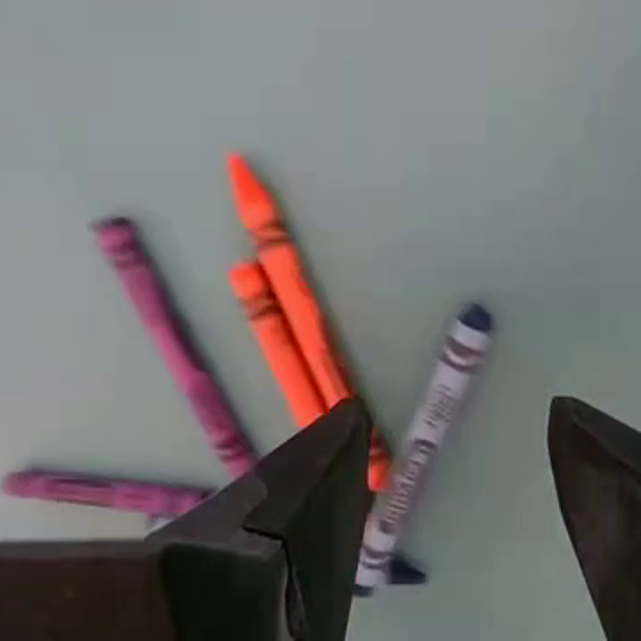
**Approaching the pink crayon at 118,234 to sweep it over to the orange crayon at 248,278: come at it from the right or left, in camera terms?**
Left

**To shift a zoomed-in viewing window from the pink crayon at 118,234 over to the orange crayon at 248,278, would the window move right or left?**
Right

